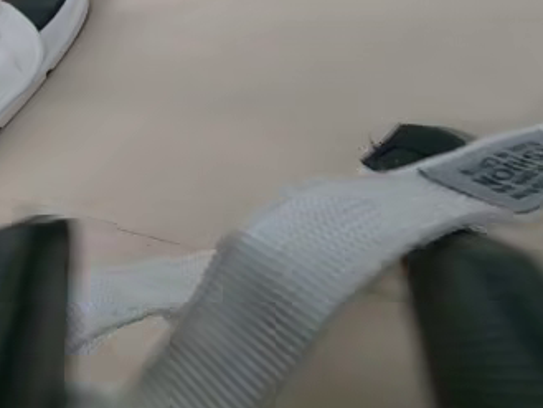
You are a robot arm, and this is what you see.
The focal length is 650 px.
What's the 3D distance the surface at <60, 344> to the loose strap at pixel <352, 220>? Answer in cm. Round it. Looks like 4cm.
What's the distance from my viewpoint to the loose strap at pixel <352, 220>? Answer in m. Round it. That's 0.10m.
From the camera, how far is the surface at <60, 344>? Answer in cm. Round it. Depth: 8cm.
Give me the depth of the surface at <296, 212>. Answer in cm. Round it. Estimated at 10cm.
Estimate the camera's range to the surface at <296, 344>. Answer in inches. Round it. Its depth is about 4in.
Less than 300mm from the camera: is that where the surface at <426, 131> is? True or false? True.
